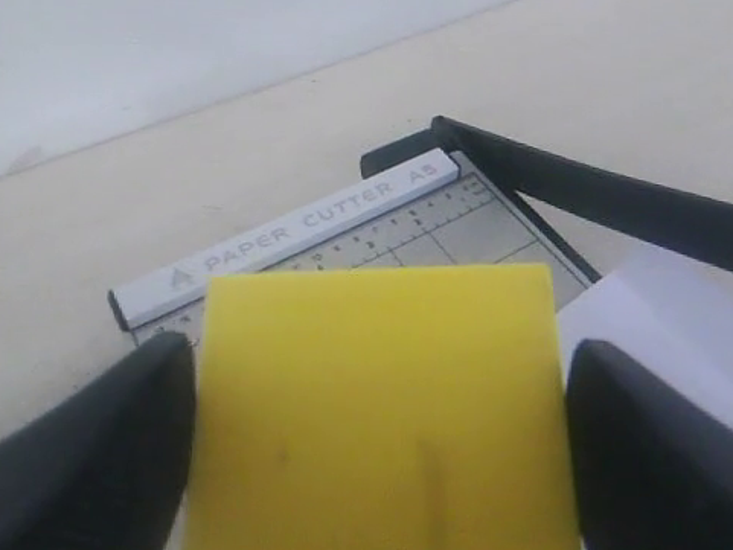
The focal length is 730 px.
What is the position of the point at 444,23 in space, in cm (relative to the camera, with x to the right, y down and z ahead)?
(5.3, -17.3, 49.3)

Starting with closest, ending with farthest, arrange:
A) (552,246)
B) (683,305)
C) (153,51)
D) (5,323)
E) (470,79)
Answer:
(683,305) → (552,246) → (5,323) → (153,51) → (470,79)

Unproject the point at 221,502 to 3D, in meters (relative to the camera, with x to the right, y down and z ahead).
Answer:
(-0.021, 0.033, 0.113)

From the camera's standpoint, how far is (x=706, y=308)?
29.9 cm

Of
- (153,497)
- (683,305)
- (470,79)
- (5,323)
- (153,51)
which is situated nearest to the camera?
(153,497)

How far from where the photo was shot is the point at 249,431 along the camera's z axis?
11.5 cm

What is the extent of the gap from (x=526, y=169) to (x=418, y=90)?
0.14 m

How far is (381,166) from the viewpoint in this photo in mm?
354

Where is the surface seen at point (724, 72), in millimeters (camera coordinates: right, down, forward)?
(227, -128, 456)

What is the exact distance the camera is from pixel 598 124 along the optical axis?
0.43 metres

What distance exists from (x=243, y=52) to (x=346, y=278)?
0.34 metres

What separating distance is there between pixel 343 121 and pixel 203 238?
115 mm

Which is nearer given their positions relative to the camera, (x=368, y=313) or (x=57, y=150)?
(x=368, y=313)

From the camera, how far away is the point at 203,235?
0.38 m

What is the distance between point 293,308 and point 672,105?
0.39 m

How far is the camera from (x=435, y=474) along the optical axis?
0.11 m

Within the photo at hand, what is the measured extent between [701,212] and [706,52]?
27.9 cm

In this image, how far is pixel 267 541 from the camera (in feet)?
0.36

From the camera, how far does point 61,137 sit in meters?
0.41

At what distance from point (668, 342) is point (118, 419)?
24.9 cm

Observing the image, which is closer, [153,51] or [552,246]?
[552,246]

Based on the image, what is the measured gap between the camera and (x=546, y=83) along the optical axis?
45.2 centimetres

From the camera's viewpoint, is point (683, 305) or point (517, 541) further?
point (683, 305)
